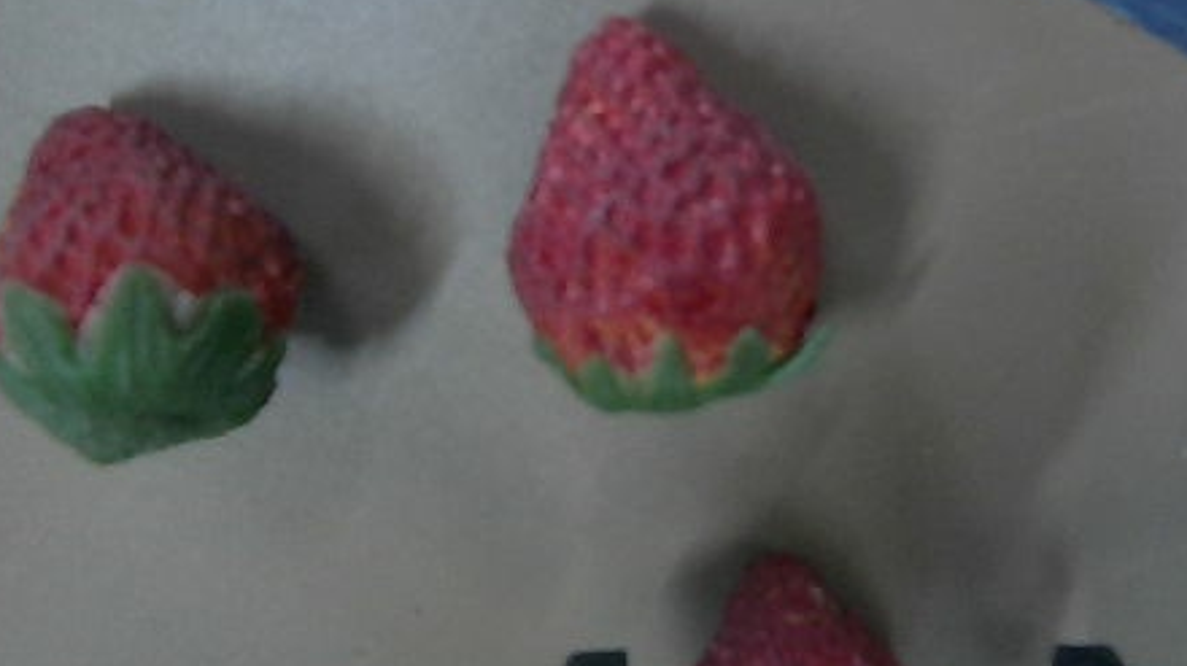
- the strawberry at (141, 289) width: 3 centimetres
